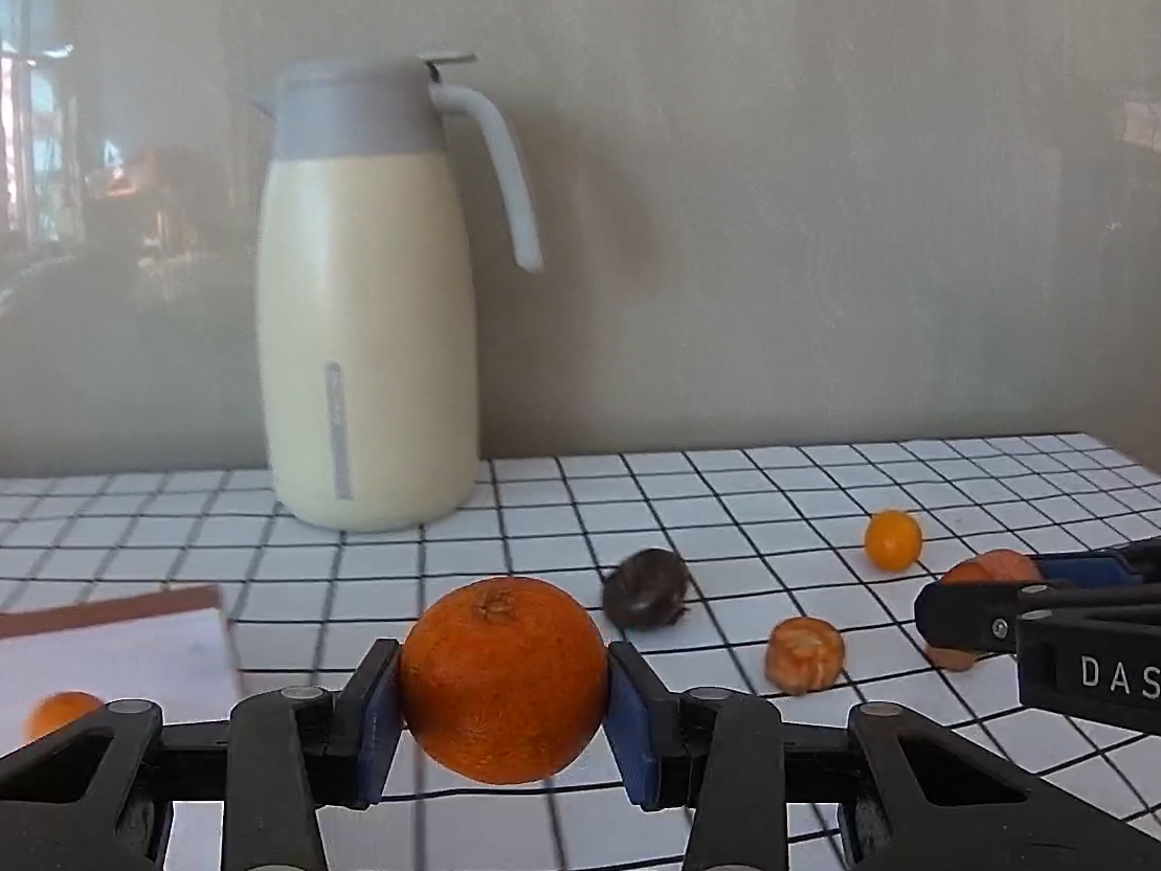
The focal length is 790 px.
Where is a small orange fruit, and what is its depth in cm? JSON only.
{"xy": [503, 666], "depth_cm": 12.6}
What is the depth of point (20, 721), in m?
0.28
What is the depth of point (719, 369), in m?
0.58
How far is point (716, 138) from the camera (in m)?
0.52
